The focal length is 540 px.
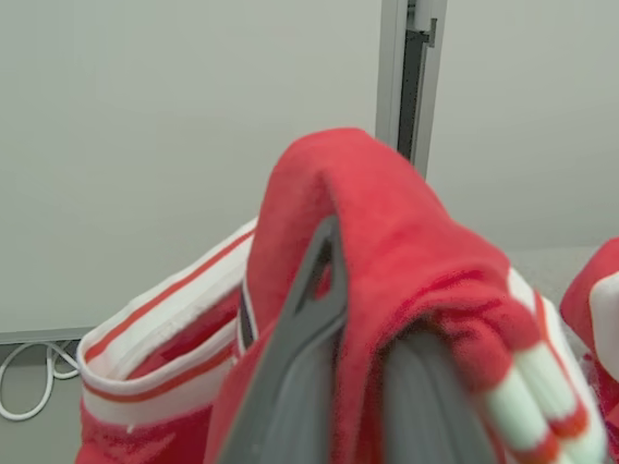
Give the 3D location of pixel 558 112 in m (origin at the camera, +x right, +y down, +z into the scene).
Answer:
(0.329, -0.158, 0.674)

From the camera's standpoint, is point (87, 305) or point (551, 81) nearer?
point (551, 81)

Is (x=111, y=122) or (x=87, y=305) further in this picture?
(x=87, y=305)

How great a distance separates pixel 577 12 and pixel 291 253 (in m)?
0.652

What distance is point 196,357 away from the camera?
5.76 inches

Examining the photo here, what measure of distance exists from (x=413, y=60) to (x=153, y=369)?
0.570 metres

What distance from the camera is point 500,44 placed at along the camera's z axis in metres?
0.626

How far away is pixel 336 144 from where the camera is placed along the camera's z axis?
0.365ft

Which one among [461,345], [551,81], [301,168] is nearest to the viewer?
[461,345]

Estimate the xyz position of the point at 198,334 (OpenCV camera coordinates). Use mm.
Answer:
(-29, 27, 147)

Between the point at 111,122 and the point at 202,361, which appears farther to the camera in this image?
the point at 111,122

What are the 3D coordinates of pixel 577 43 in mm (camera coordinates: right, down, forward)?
(333, -237, 626)

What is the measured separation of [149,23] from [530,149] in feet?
1.646

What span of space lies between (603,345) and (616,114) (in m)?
0.552

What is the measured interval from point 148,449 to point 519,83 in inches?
24.96

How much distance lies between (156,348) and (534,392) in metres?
0.109

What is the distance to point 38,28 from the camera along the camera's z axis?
0.591m

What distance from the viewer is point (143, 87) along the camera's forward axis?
2.063 feet

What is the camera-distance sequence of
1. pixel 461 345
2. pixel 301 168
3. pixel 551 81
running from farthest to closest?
pixel 551 81
pixel 301 168
pixel 461 345

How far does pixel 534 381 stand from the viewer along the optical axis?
6.6 cm

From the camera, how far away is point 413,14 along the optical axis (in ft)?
2.011

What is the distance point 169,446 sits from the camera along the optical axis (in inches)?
6.39

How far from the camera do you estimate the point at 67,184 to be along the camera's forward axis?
682 millimetres
